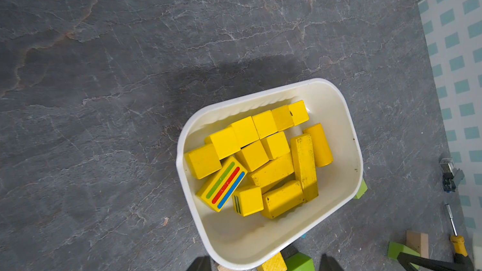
Measured at the fingertips, my distance to the white bin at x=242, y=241 is 18.2 cm.
The small yellow block at x=203, y=163 is located 16.3 cm from the end effector's fingertips.
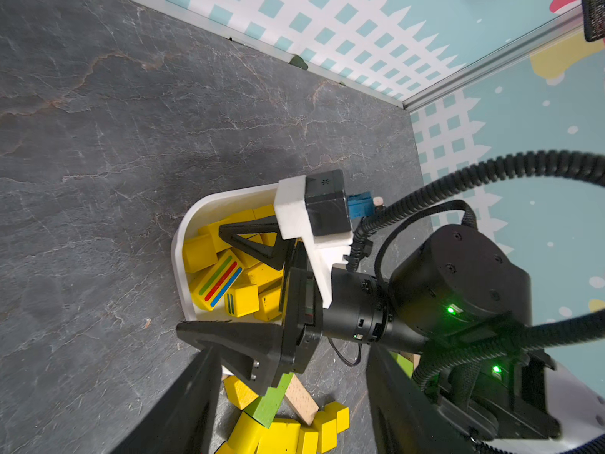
Measured at the fingertips, my distance to the small yellow cube at x=338, y=409 is 34.4 cm.
The striped block at x=215, y=280 is located 19.1 cm from the end effector's fingertips.
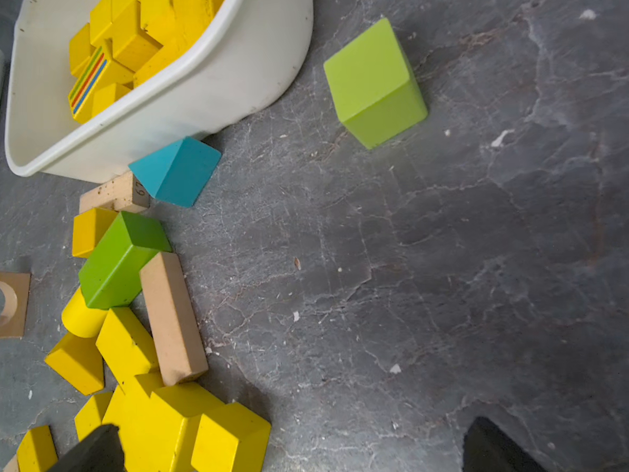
Measured at the fingertips, my distance to the green block at x=372, y=80 is 12.5 cm.
The small yellow block at x=231, y=441 is located 7.9 cm from the end effector's fingertips.
